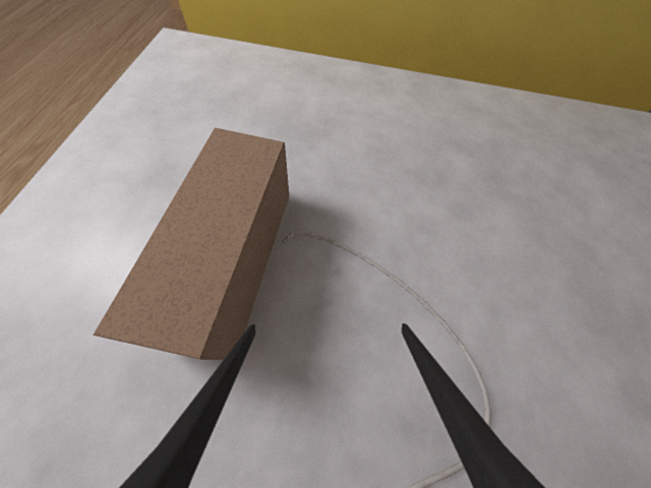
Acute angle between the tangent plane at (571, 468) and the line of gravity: 90°
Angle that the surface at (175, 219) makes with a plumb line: 90°
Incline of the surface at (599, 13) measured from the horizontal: 90°
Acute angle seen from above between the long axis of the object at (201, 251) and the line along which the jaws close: 78°
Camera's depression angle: 64°
